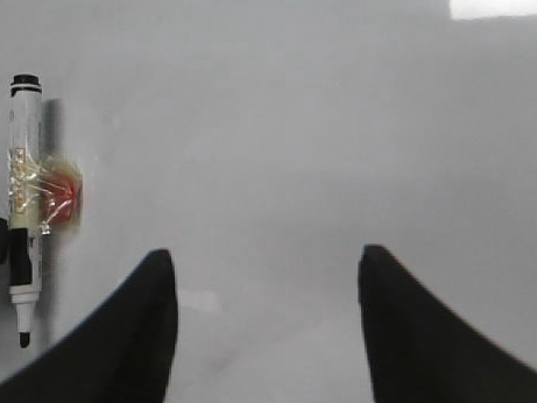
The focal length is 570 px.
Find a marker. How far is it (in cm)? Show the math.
Position in the image: (25, 232)
Endpoints: (25, 75), (25, 347)
Size in pixels = 347 - 75 = 272 px
Real size: about 14.7 cm
Distance from the camera = focal length * real size / size in pixels = 570 * 14.7 / 272 = 30.8 cm
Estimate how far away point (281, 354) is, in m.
0.257
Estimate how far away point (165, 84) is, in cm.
30.6
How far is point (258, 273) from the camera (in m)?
0.268
